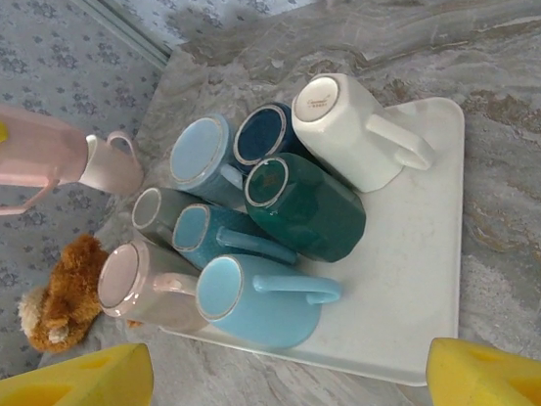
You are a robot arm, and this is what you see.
Report the point-to-point distance between the small cream mug at (115, 166) and pixel (257, 308). Report lengths in cm.

43.7

What's the camera depth reading for the small cream mug at (115, 166) in cm?

64.7

Say which is nearer to the lens: pixel (399, 57) or pixel (365, 136).

pixel (365, 136)

